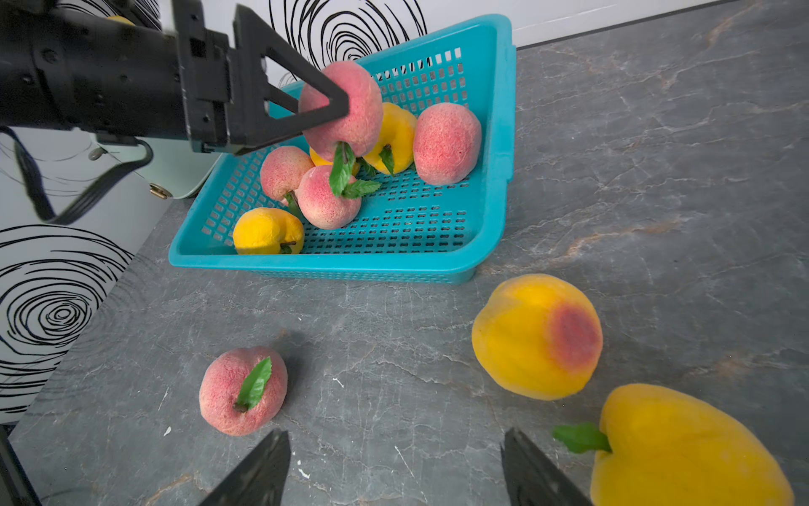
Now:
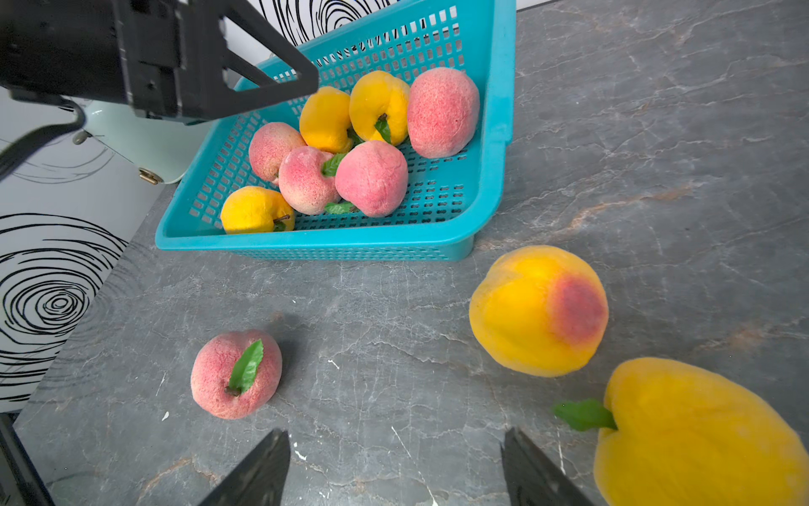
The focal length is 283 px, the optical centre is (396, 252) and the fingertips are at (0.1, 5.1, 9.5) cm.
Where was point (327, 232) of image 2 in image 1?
[335, 256]
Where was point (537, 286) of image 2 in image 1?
[536, 314]
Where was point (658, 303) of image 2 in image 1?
[650, 331]
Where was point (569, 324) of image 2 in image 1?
[566, 351]
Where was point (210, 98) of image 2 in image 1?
[253, 127]
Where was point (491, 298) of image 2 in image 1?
[494, 324]
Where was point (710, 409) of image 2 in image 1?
[697, 434]
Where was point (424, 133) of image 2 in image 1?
[429, 162]
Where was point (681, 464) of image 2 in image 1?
[670, 486]
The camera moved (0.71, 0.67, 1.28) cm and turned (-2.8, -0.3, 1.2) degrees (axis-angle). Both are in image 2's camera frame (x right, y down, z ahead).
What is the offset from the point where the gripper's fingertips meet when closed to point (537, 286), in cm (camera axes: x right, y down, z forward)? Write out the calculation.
Same point in image 1: (536, 314)
Lens distortion: small, but non-square pixels can throw off triangulation
Estimated depth ≈ 15.7 cm
Right of the camera = (x - centre x) × depth / focal length = (537 - 396) × 15.7 / 283 = 7.8 cm
Down from the camera = (y - centre y) × depth / focal length = (286 - 252) × 15.7 / 283 = 1.9 cm
Offset = (right, down, depth) - fingertips = (7.8, 1.9, 15.7) - (0.1, 5.1, 9.5) = (7.7, -3.2, 6.2) cm
Between the fingers? no
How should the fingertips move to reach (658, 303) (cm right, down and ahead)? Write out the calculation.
Same point in image 1: (650, 331)
Lens distortion: small
With the camera's turn undone = (650, 331) rotated by (2.8, 0.3, -1.2) degrees = (651, 311)
Shift in y = 311 - 303 = 8 px, too small to triangulate
Estimated depth ≈ 19.1 cm
Right of the camera ≈ 17.8 cm
Down from the camera ≈ 3.2 cm
Offset = (right, down, depth) - fingertips = (17.8, 3.2, 19.1) - (0.1, 5.1, 9.5) = (17.7, -1.9, 9.6) cm
Between the fingers? no
